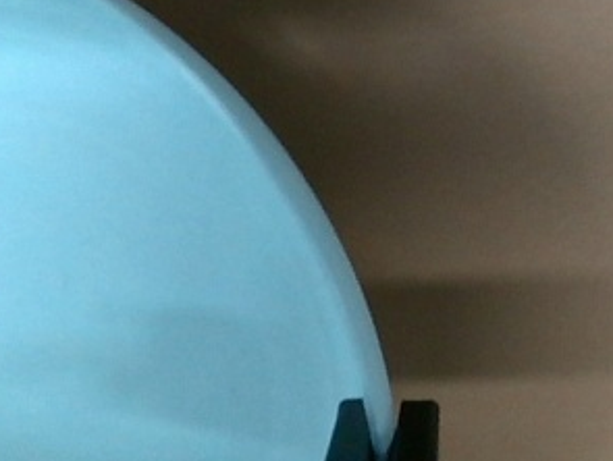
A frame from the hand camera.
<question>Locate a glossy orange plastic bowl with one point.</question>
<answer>Not in view.</answer>
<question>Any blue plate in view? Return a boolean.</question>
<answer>True</answer>
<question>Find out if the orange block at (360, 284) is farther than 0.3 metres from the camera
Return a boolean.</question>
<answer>Orange block not visible.</answer>
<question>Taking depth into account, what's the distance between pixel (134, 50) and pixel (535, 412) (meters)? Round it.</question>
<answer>0.13 metres.</answer>
